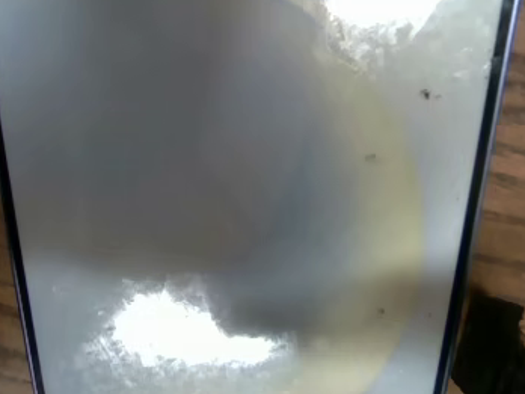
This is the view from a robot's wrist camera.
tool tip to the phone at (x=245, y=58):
57mm.
